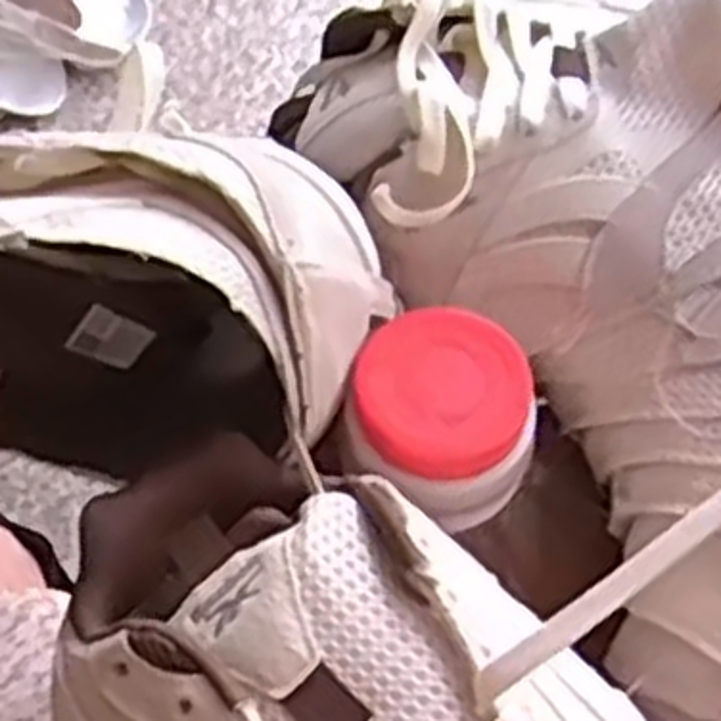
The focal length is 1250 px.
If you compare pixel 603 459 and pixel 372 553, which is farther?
pixel 603 459

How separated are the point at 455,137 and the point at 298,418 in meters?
0.115

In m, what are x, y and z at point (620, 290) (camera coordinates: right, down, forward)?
(0.088, -0.024, 0.429)

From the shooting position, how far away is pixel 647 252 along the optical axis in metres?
0.427

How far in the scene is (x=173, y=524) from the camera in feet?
1.247

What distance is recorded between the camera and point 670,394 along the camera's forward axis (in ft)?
1.383

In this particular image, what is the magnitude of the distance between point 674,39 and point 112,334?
22.3 centimetres

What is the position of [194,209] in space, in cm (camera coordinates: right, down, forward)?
(-5.0, -4.6, 37.5)

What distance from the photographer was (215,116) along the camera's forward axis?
3.345 feet

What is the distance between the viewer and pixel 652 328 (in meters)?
0.427

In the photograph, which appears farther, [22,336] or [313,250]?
[22,336]

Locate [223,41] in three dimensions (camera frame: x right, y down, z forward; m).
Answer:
(-0.120, -0.280, 1.073)

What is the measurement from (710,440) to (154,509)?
0.179 metres

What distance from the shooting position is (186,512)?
0.382 meters

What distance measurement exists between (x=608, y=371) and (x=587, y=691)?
0.117m

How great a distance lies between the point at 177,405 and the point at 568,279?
14.7 centimetres

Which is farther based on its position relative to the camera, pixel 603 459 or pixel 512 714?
pixel 603 459

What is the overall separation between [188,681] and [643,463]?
18.1 cm

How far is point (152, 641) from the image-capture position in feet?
1.074

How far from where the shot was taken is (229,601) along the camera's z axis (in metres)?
0.340

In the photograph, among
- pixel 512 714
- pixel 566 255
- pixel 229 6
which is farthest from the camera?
pixel 229 6

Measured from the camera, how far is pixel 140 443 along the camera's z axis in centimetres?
46.0

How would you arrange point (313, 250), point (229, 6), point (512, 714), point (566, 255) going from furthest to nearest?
point (229, 6) > point (566, 255) > point (313, 250) > point (512, 714)
